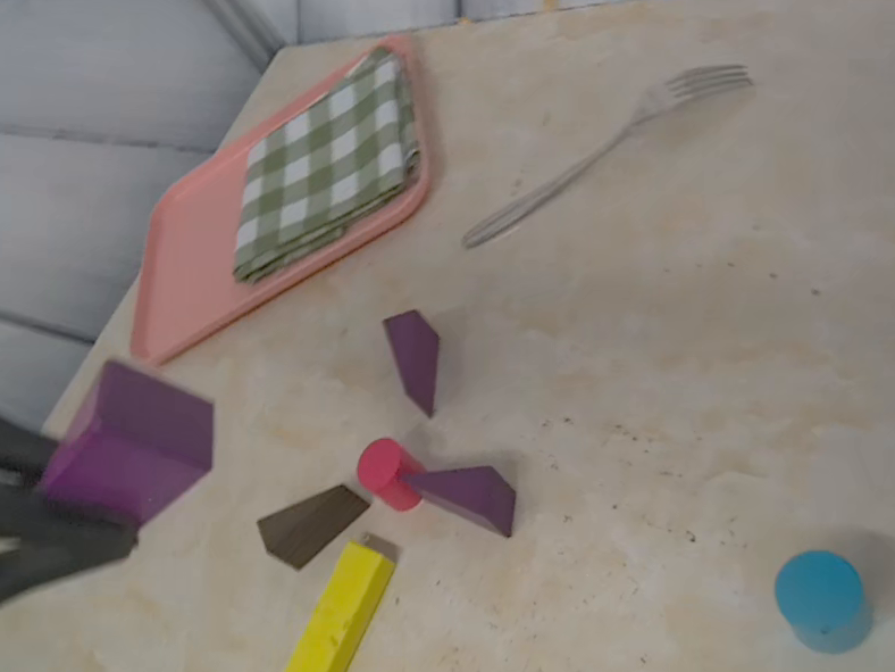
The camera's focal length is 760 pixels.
The blue cylinder at pixel (822, 602) is roughly 28 millimetres across.
The blue cylinder at pixel (822, 602) sits 273 millimetres from the camera.
